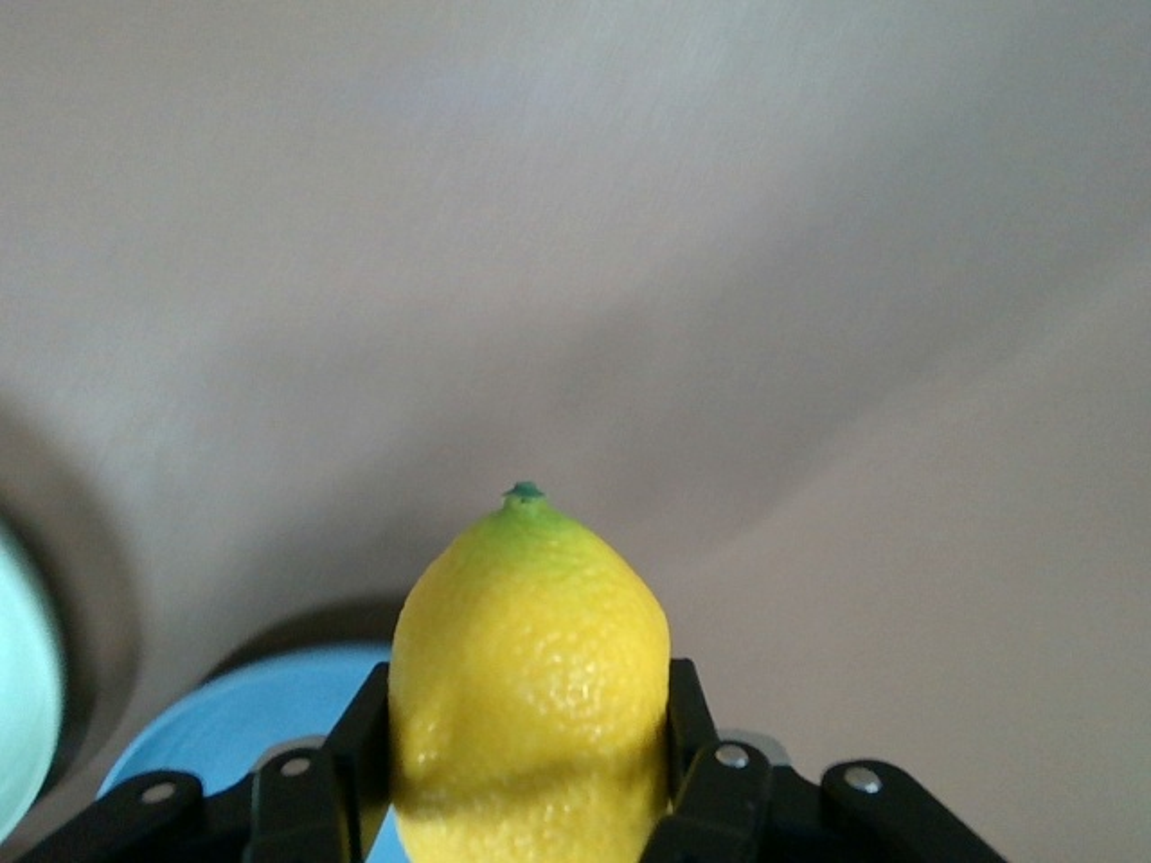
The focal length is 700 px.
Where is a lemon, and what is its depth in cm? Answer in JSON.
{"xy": [533, 646], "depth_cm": 12.0}
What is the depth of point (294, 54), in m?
0.210
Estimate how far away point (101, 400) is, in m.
0.234
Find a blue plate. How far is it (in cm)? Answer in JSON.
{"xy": [281, 700], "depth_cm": 25.8}
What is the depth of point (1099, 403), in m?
0.266
